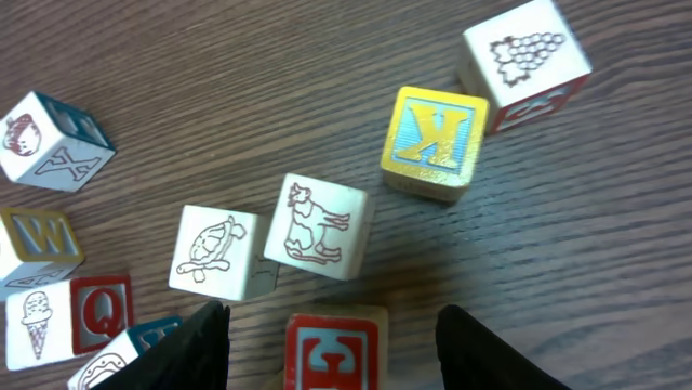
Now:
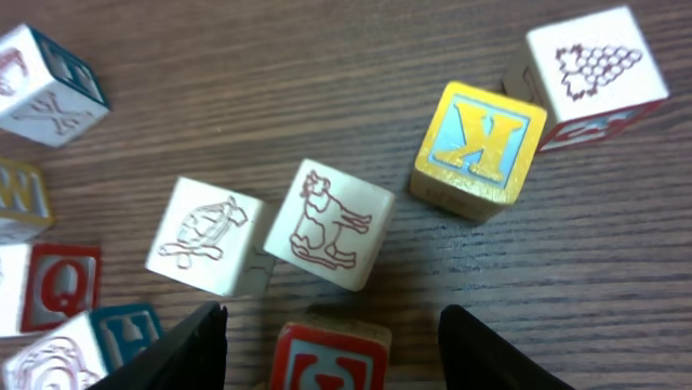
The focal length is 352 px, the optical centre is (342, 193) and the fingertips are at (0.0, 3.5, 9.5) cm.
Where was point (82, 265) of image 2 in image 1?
[115, 292]
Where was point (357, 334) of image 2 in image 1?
[352, 315]
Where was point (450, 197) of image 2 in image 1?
[418, 186]
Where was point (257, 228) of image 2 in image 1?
[256, 238]
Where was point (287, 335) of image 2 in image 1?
[293, 324]
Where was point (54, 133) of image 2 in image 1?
[71, 180]
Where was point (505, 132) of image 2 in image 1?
[454, 124]
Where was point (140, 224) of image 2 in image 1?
[158, 249]
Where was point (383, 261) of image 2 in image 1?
[372, 250]
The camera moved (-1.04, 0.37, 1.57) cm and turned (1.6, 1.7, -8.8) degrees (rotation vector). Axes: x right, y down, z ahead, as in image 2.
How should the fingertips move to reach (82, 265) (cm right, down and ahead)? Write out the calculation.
In image 1: (115, 292)
Lens distortion: small
Without the rotation = (115, 292) rotated by (-1.6, -1.7, 8.8) degrees = (85, 267)
Disparity in x = 85 - 82 = 3 px, too small to triangulate
Estimated depth ~ 13.2 cm
Right of the camera ~ -9.9 cm
Down from the camera ~ 2.8 cm
From the fingertips = (right, down, depth) - fingertips = (-9.9, 2.8, 13.2) - (0.0, 3.5, 9.5) = (-9.9, -0.7, 3.7) cm
Between the fingers? no
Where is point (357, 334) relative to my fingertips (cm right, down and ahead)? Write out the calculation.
In image 1: (352, 315)
Lens distortion: small
Without the rotation = (352, 315) rotated by (-1.6, -1.7, 8.8) degrees = (322, 325)
Disparity in x = 322 - 357 = -35 px
Pixels from centre = 322 - 342 = -20 px
Depth = (focal length * move right - pixels from centre * move ahead) / disparity = (352 * (-1.04) - (-20) * 1.57) / (-35) = (-366.08 - (-31.4)) / (-35) = -334.68 / (-35) = 9.6 cm
Right of the camera = (x - centre x) * depth / focal length = (357 - 342) * 9.6 / 352 = 0.4 cm
Down from the camera = (y - centre y) * depth / focal length = (334 - 193) * 9.6 / 352 = 3.8 cm
From the fingertips = (right, down, depth) - fingertips = (0.4, 3.8, 9.6) - (0.0, 3.5, 9.5) = (0.4, 0.3, 0.1) cm
Between the fingers? yes
